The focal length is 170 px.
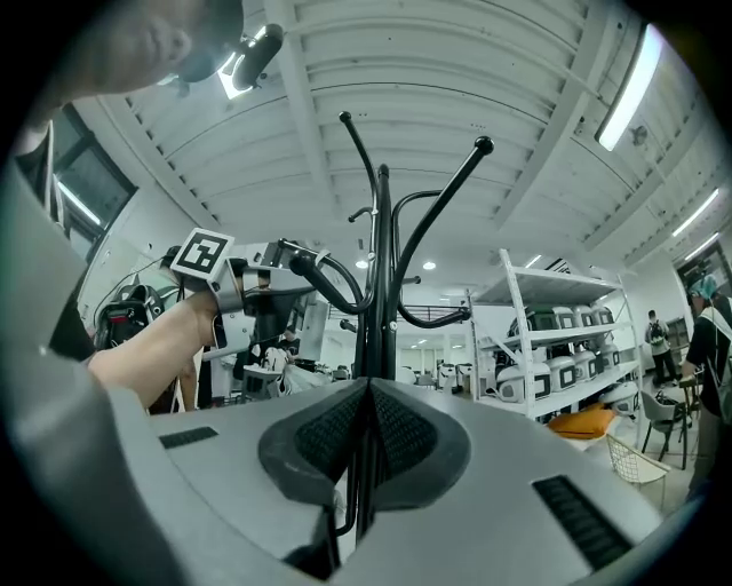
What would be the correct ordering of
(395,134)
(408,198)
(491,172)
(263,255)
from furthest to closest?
(263,255), (491,172), (395,134), (408,198)

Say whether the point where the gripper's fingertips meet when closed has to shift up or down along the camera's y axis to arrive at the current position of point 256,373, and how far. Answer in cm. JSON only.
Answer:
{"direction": "down", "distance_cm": 98.0}

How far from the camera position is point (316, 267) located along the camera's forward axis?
0.145 metres

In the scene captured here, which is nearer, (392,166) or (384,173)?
(384,173)

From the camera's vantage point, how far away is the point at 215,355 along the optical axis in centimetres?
14.6

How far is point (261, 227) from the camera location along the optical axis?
1.977 metres

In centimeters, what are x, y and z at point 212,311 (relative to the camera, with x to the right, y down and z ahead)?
(-18.2, 2.2, 16.0)

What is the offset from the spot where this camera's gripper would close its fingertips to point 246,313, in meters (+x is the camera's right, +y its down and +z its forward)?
(-0.148, -0.028, 0.086)

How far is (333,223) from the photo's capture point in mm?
1984

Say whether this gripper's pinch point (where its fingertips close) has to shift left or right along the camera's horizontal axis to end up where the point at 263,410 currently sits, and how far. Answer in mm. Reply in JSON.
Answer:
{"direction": "left", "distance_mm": 37}

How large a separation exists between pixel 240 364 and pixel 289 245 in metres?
2.836

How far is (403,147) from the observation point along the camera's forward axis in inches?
47.19

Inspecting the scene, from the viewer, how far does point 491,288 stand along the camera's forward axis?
1178 mm

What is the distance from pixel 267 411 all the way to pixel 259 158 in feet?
6.785

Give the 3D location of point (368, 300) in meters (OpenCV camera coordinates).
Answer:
(0.000, 0.009, 0.215)

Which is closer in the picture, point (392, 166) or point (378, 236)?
point (378, 236)

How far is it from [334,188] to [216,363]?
2.898 m

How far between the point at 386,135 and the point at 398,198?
2.202 ft

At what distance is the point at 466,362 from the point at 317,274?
6.681m

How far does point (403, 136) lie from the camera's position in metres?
1.116

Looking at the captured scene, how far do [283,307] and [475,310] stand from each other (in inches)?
62.60

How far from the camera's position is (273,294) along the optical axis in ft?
0.715

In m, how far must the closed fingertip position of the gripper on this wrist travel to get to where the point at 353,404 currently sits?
0.020

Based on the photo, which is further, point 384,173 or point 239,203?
point 239,203

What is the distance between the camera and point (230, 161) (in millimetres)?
1215

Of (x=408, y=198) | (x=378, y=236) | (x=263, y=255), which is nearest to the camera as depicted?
(x=378, y=236)

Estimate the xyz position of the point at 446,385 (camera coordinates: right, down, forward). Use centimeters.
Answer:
(139.7, 164.9, 273.6)
